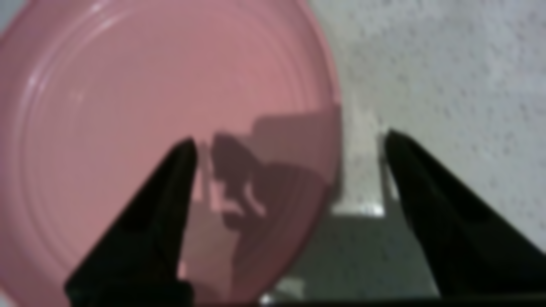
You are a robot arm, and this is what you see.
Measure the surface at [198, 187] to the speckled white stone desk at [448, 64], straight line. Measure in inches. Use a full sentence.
The speckled white stone desk at [448, 64] lies at a distance from the surface at [198, 187] of about 5.6 in.
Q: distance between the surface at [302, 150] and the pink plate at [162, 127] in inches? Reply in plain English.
Straight-line distance, the surface at [302, 150] to the pink plate at [162, 127]: 3.2 in.
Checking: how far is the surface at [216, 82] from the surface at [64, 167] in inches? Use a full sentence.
The distance of the surface at [216, 82] from the surface at [64, 167] is about 4.2 in.
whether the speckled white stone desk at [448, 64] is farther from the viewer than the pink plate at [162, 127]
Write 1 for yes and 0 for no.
0
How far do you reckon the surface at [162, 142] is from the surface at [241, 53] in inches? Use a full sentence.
The surface at [162, 142] and the surface at [241, 53] are 2.6 in apart.
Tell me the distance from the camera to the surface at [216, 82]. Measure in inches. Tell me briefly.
The depth of the surface at [216, 82] is 6.1 in.
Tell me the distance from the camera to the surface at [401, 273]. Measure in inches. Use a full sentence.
In this image, the depth of the surface at [401, 273] is roughly 5.0 in.
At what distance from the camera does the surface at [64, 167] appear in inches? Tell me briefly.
The surface at [64, 167] is at a depth of 6.5 in.
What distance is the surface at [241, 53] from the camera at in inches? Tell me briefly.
The surface at [241, 53] sits 6.1 in from the camera.
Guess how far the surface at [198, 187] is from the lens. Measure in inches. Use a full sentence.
Seen from the camera, the surface at [198, 187] lies at a depth of 6.0 in.
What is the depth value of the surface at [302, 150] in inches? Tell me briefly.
The depth at the surface at [302, 150] is 5.5 in.
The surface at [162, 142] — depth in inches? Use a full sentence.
In camera coordinates, the surface at [162, 142] has a depth of 6.2 in.
